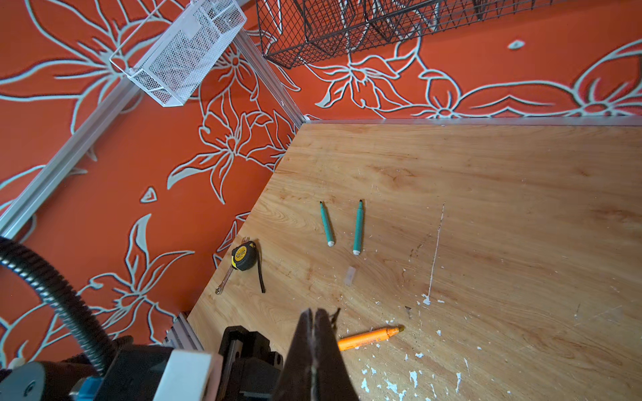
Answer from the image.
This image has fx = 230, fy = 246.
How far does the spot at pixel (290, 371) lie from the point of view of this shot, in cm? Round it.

About 6 centimetres from the camera.

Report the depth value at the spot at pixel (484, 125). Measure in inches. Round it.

It's about 19 inches away.

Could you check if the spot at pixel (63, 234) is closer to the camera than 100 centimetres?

Yes

